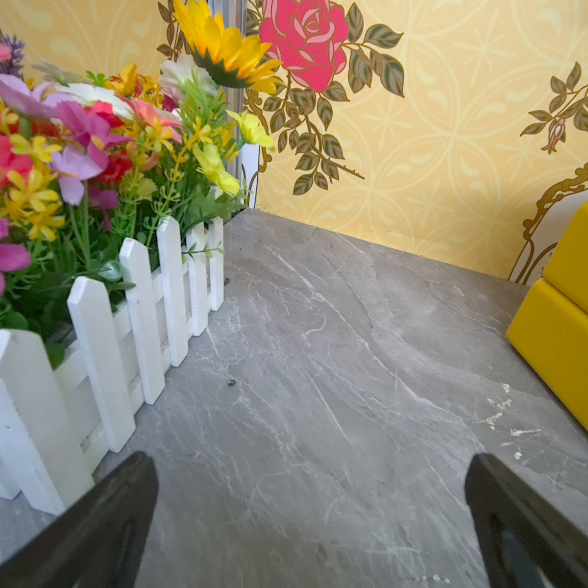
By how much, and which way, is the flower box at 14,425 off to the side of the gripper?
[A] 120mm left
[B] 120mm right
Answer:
A
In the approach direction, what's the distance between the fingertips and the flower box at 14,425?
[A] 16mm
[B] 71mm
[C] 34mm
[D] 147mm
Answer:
C
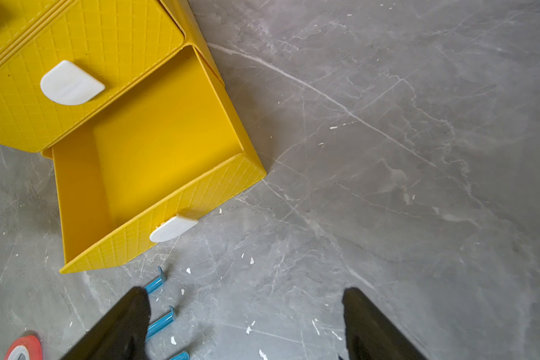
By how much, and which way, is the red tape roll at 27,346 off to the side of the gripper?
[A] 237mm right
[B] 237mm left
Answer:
B
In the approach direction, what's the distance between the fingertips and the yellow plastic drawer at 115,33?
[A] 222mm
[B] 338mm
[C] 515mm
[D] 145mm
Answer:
D
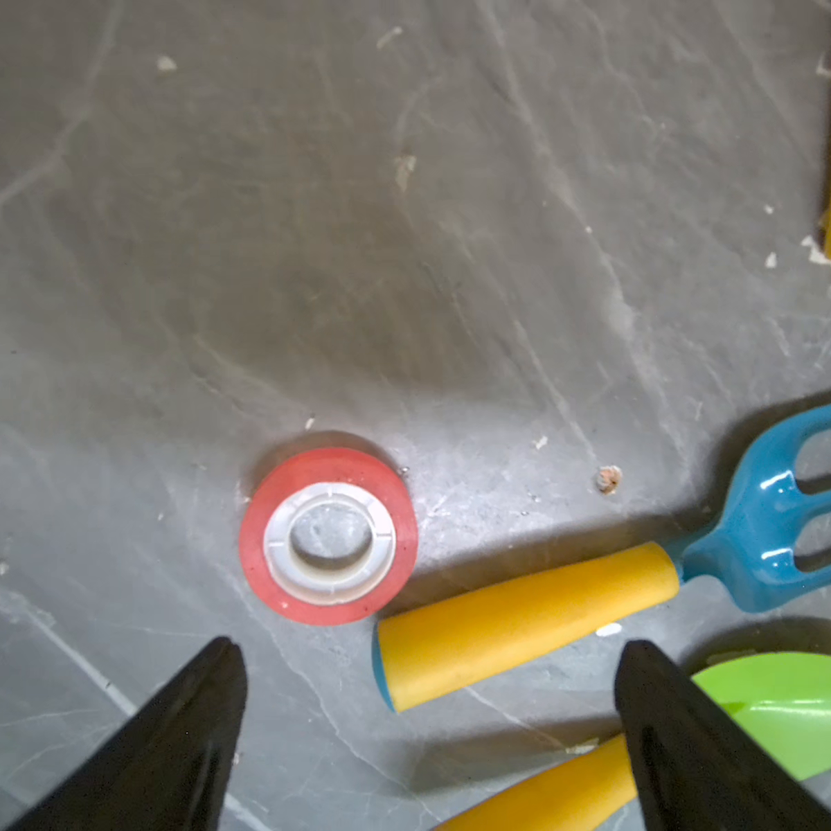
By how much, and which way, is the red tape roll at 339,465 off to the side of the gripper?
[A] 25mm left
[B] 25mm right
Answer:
A
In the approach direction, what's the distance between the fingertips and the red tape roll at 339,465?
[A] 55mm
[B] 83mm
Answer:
A
